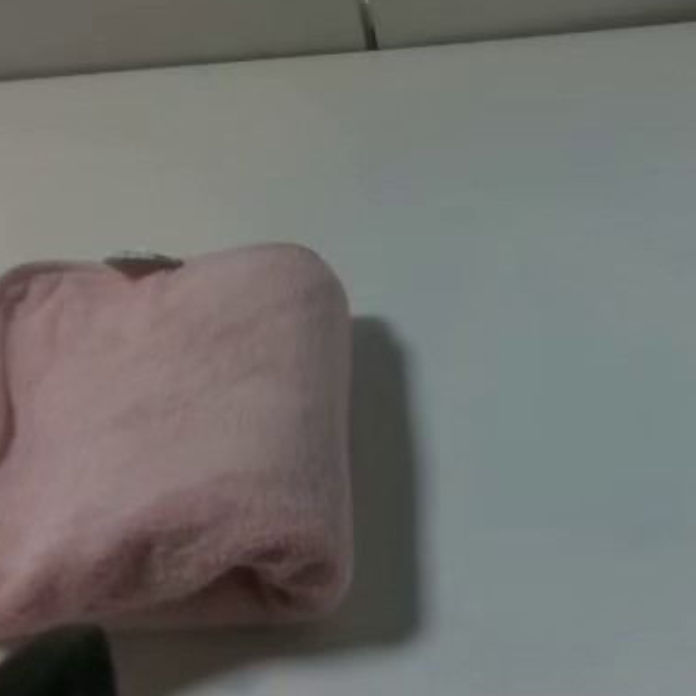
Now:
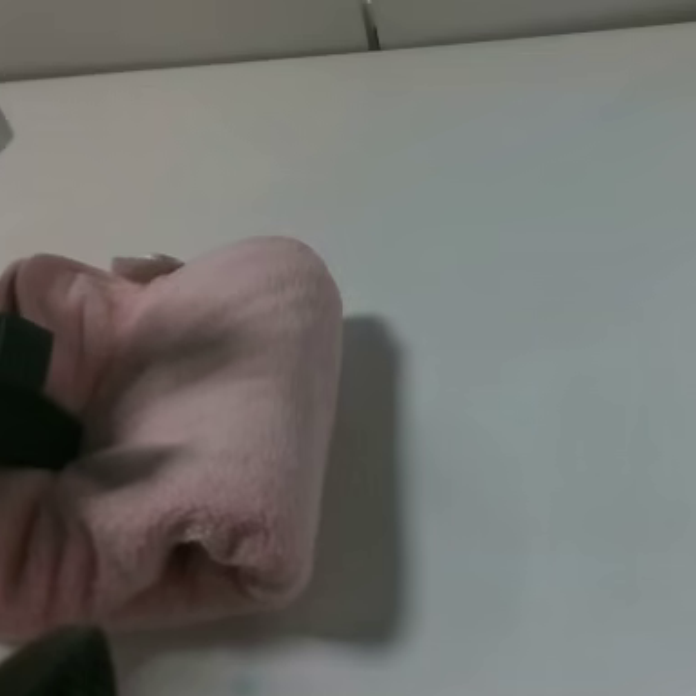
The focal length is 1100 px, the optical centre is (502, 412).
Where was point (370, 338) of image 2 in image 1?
[374, 339]
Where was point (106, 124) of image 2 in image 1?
[104, 126]
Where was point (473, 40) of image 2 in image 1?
[472, 39]
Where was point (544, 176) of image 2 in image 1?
[545, 176]
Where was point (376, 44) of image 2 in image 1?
[373, 43]
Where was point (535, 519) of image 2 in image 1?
[543, 521]
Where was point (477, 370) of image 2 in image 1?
[482, 372]
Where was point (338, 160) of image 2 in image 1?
[338, 161]
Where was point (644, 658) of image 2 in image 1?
[654, 659]
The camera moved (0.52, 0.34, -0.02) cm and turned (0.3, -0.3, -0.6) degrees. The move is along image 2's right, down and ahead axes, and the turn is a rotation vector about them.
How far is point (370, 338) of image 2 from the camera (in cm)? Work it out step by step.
Match in image 1: (374, 339)
Lens distortion: small
Corrected for the turn = (374, 339) rotated by (-0.3, 0.3, 0.6) degrees = (381, 344)
Disparity in x = 381 - 370 = 11 px
Pixels from centre = 381 - 502 = -121 px
Depth = (focal length × move right - pixels from centre × move ahead) / disparity = (1100 × 0.52 - (-121) × (-0.02)) / 11 = (572 - 2.42) / 11 = 569.58 / 11 = 51.8 cm
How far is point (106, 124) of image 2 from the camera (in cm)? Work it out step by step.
Match in image 1: (104, 126)
Lens distortion: small
Corrected for the turn = (104, 126) rotated by (-0.3, 0.3, 0.6) degrees = (114, 129)
Disparity in x = 114 - 106 = 8 px, too small to triangulate
Depth by eye ≈ 63.0 cm
